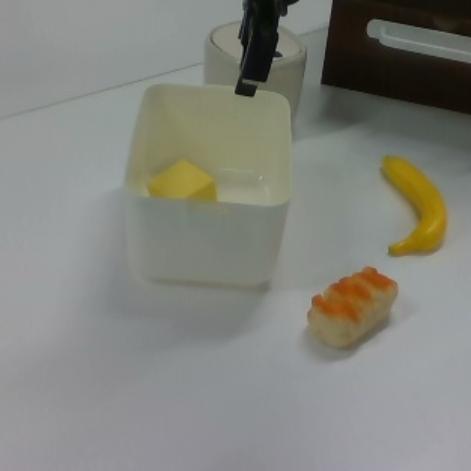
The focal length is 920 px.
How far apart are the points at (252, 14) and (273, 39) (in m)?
0.06
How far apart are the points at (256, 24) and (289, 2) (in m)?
0.04
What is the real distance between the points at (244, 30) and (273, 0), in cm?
5.3
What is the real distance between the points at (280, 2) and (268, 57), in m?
0.06
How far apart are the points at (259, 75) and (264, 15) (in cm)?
6.1
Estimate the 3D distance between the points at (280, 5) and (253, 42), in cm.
4.7
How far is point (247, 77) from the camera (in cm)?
92.8
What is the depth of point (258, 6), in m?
0.91
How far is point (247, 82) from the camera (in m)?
0.96
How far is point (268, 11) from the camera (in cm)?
91.2
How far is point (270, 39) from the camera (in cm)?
89.9
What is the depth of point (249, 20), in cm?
93.8
